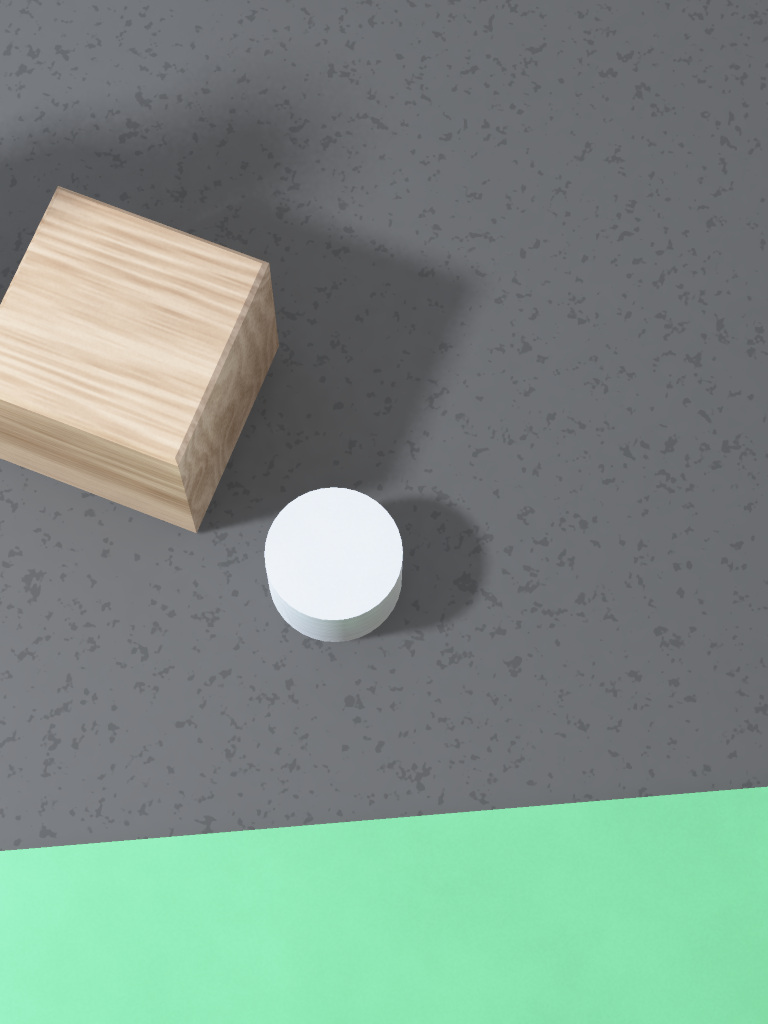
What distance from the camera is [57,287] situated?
55.7cm

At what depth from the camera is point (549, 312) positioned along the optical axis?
2.036ft

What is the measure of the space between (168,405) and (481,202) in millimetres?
134

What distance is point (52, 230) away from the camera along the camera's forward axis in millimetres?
562

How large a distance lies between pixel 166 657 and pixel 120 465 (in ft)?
0.19

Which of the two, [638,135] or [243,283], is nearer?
[243,283]

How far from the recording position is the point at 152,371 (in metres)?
0.55

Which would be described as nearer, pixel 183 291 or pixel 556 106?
pixel 183 291

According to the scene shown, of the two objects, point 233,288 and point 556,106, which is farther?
point 556,106

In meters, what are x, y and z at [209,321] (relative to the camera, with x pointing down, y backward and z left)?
(-0.049, -0.554, 0.045)

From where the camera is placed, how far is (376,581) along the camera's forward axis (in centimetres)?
57.1

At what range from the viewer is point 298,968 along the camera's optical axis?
562 mm

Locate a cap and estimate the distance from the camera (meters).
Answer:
(334, 564), 0.573 meters

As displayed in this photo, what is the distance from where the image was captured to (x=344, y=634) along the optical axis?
58.3 cm

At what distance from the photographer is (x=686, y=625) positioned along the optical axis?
0.59 m

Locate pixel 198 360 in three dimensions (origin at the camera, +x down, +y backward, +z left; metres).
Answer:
(-0.039, -0.551, 0.047)

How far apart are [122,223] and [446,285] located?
0.11 meters

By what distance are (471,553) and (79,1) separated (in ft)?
0.69
